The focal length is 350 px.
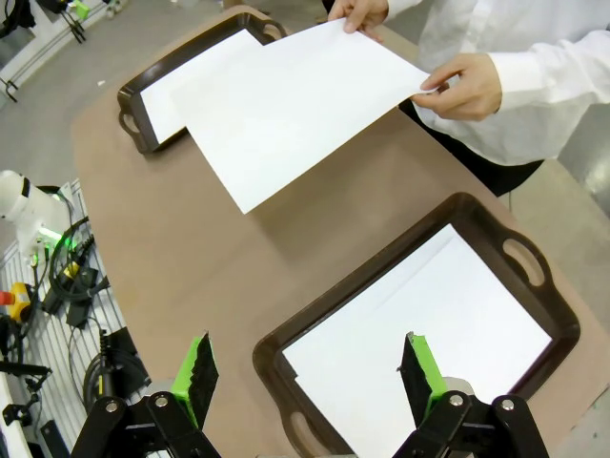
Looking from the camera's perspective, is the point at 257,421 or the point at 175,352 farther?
the point at 175,352

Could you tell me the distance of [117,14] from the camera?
2.792 metres

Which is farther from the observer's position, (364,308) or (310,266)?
(310,266)

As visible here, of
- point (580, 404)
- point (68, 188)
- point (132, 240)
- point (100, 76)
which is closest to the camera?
point (580, 404)

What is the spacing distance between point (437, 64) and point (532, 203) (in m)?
1.157

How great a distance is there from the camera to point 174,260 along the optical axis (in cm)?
53.2

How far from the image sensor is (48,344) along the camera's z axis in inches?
26.56

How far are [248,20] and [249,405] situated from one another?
831 mm

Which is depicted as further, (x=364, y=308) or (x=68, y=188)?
(x=68, y=188)

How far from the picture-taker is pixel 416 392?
0.111m

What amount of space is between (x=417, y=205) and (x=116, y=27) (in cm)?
367.6

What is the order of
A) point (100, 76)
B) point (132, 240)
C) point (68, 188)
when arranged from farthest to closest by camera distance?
point (100, 76)
point (68, 188)
point (132, 240)

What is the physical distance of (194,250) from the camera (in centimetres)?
53.3

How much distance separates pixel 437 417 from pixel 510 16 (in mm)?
557

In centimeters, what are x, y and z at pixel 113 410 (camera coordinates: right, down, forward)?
(-5.6, 5.0, 8.0)

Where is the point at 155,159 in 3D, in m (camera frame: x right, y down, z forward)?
(-0.297, -0.154, 0.623)

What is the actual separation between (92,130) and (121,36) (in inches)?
108.16

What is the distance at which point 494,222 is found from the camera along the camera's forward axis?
0.446 metres

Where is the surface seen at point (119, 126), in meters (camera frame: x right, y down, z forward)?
(-0.433, -0.258, 0.687)

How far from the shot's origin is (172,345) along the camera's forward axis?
1.576ft

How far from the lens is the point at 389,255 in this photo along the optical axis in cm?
45.8

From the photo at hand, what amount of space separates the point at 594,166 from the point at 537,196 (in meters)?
0.517

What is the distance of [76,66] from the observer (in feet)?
8.300
